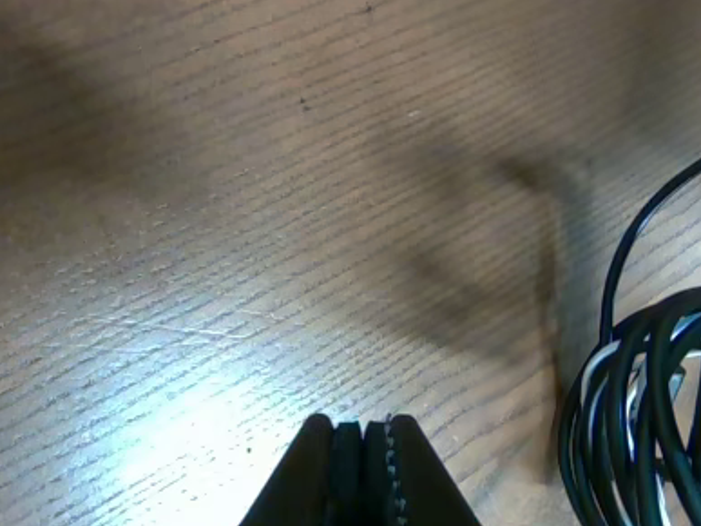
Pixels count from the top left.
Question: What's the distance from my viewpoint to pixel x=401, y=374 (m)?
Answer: It's about 0.200 m away.

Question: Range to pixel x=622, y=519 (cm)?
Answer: 18.4 cm or so.

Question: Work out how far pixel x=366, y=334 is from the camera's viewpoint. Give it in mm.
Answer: That's 193 mm.

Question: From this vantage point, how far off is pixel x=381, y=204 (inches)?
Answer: That's 7.6 in.

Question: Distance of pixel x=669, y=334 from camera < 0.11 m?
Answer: no

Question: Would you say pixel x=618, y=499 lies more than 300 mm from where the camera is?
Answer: no

